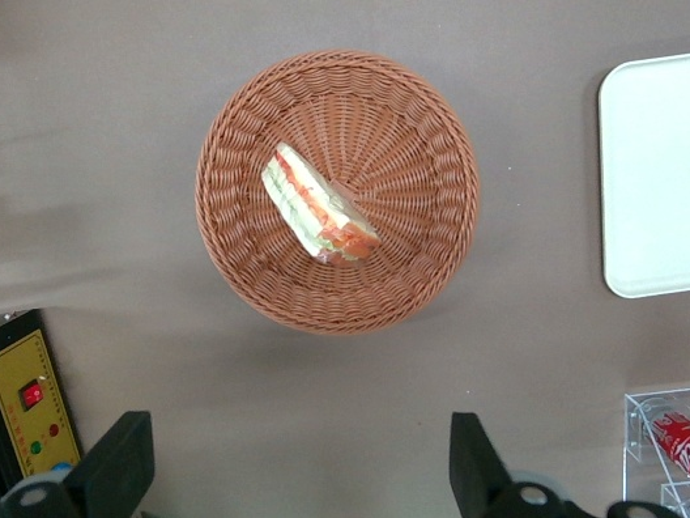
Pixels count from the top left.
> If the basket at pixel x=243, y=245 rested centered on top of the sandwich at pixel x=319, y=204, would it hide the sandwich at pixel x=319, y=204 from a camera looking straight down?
yes
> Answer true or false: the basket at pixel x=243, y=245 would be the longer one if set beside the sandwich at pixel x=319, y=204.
true
